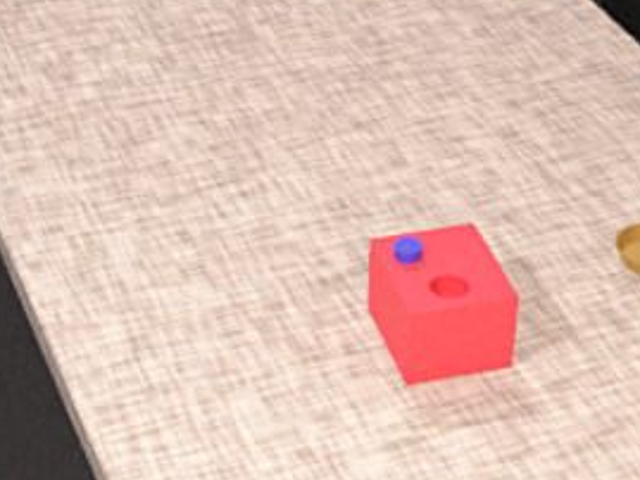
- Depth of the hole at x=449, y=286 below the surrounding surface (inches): 0.4 inches
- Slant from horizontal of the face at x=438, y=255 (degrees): 0°
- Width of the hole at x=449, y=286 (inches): 1.0 inches
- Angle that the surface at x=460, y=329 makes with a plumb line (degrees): 0°
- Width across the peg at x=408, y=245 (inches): 0.8 inches
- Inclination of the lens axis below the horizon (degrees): 35°
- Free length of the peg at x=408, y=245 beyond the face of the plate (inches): 0.3 inches
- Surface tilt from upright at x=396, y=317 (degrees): 1°
